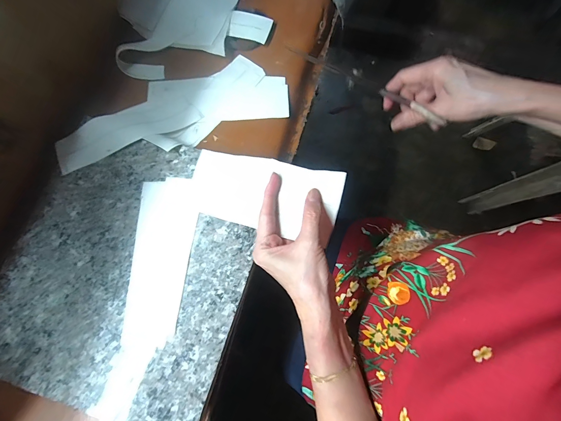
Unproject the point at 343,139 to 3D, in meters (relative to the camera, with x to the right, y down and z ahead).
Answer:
(0.233, -0.265, 1.051)

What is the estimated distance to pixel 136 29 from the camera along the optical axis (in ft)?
1.311

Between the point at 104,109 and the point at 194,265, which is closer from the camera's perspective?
the point at 194,265

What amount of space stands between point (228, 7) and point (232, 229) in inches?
13.02

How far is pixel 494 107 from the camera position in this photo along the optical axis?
11.46 inches

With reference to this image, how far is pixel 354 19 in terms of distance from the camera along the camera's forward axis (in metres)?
1.071

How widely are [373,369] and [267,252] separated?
15.8cm

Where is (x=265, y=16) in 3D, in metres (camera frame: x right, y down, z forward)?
(-0.022, -0.274, 0.400)

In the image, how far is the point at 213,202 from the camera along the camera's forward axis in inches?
13.03

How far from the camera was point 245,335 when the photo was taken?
4.247 feet

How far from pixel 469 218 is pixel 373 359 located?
2.896 feet

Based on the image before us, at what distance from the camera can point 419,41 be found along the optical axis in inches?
43.05

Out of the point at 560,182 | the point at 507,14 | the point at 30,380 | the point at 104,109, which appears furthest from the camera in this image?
the point at 507,14

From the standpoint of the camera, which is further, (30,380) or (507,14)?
(507,14)

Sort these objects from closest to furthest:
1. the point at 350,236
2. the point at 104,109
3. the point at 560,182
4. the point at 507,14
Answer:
1. the point at 104,109
2. the point at 350,236
3. the point at 560,182
4. the point at 507,14

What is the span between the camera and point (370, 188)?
1014 mm

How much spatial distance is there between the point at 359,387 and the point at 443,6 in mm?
1811

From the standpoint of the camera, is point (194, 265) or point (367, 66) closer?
point (194, 265)

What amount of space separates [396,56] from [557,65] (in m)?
0.577

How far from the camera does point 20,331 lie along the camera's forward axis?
0.982 ft

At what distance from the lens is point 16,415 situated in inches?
11.99

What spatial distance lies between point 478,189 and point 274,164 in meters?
0.959

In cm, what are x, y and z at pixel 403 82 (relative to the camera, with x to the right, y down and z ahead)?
(14.8, -15.4, 34.0)
